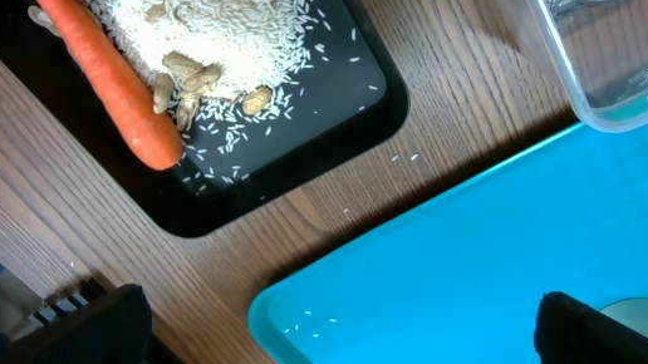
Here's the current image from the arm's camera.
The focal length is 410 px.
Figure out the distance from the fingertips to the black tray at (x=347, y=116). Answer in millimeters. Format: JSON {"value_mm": 195}
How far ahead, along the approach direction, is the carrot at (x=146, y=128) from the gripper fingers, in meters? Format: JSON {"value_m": 0.167}
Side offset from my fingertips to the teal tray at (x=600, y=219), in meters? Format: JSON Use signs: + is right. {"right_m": 0.198}
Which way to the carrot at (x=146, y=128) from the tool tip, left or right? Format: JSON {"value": "left"}
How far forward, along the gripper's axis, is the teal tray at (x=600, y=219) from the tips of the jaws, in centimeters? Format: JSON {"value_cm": 19.0}
